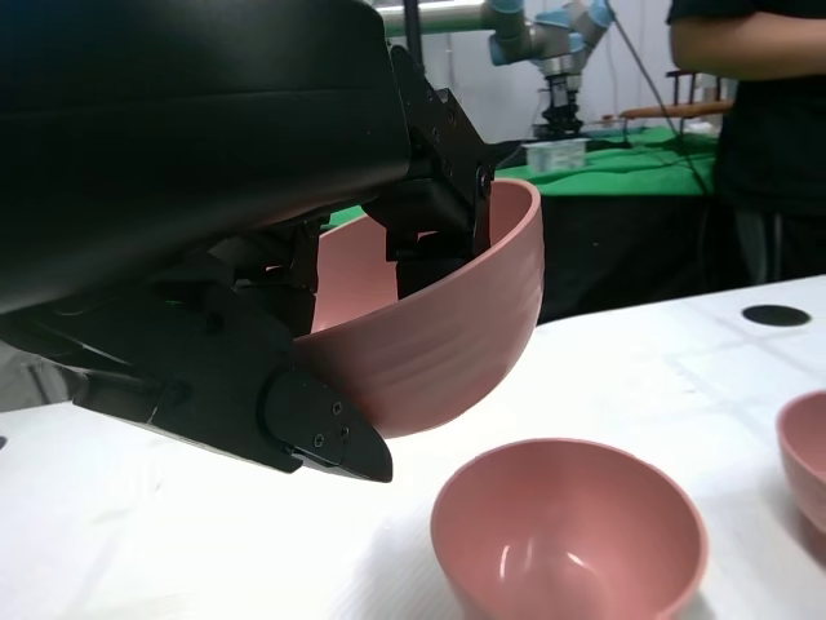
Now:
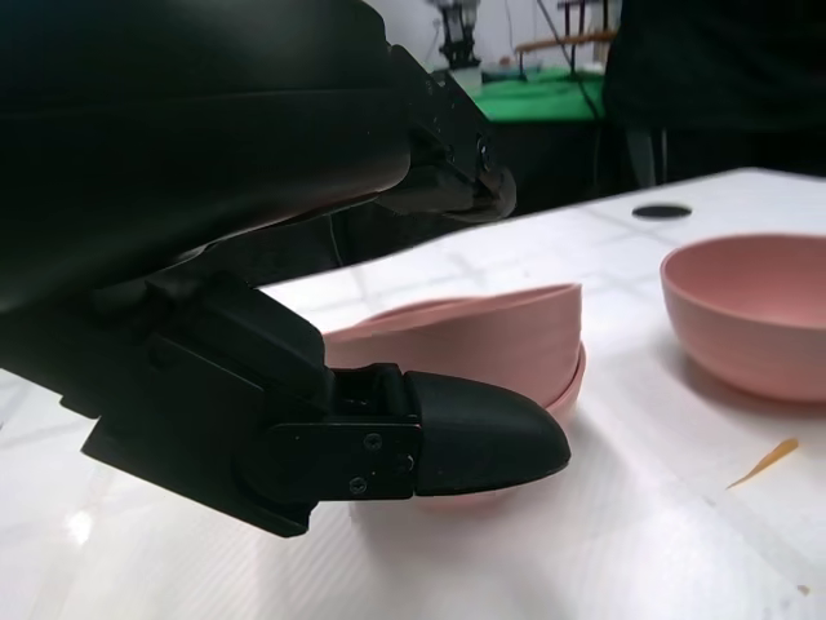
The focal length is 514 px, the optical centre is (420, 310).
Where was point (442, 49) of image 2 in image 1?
[544, 113]
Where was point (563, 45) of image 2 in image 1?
[669, 117]
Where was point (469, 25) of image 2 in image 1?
[573, 89]
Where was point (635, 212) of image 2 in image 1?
[745, 313]
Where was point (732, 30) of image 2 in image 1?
out of view
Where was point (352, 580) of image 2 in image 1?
out of view
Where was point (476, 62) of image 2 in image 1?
[578, 125]
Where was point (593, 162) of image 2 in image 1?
[697, 239]
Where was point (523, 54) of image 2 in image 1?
[627, 121]
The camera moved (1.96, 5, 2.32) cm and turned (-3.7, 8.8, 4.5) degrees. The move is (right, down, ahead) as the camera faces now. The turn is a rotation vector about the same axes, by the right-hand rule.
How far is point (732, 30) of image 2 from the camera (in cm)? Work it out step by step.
Match in image 1: out of view, so can't triangulate
Depth ≈ 69.6 cm
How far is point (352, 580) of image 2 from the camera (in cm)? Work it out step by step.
Match in image 1: out of view, so can't triangulate
Depth ≈ 19.6 cm
